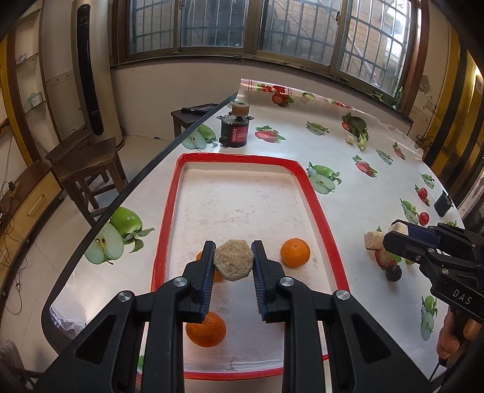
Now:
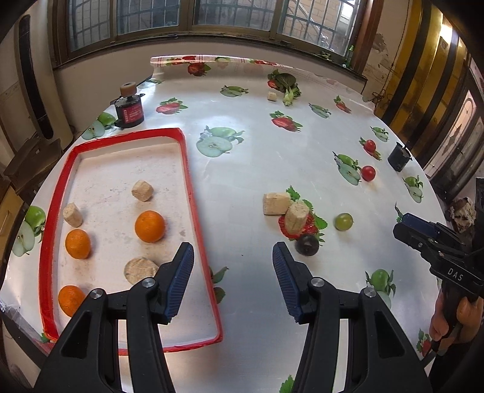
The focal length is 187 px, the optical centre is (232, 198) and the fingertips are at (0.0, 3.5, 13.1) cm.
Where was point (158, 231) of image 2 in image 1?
[307, 257]
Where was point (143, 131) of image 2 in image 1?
[263, 157]
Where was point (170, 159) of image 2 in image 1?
[289, 190]
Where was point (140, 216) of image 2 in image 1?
[289, 242]
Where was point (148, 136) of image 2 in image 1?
[267, 163]
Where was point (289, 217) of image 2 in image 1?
[385, 252]
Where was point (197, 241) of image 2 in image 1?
[332, 267]
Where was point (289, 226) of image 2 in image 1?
[384, 259]
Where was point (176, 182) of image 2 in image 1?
[300, 213]
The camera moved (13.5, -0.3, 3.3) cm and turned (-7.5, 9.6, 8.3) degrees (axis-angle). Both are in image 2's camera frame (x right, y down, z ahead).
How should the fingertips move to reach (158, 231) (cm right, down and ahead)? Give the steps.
In image 1: (307, 257)
Lens distortion: too large to triangulate
Estimated depth ≈ 18.2 cm
Right of the camera ≈ -7.7 cm
Down from the camera ≈ 3.4 cm
Offset = (right, down, depth) − fingertips = (-7.7, 3.4, 18.2) − (0.0, 3.5, 13.1) = (-7.7, -0.1, 5.1) cm
Between the fingers? no
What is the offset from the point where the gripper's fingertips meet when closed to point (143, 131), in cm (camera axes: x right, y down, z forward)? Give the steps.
In image 1: (263, 157)
Lens distortion: too large to triangulate
Estimated depth ≈ 26.7 cm
Right of the camera ≈ -14.5 cm
Down from the camera ≈ -10.9 cm
Offset = (right, down, depth) − fingertips = (-14.5, -10.9, 26.7) − (0.0, 3.5, 13.1) = (-14.5, -14.4, 13.6) cm
Between the fingers? no
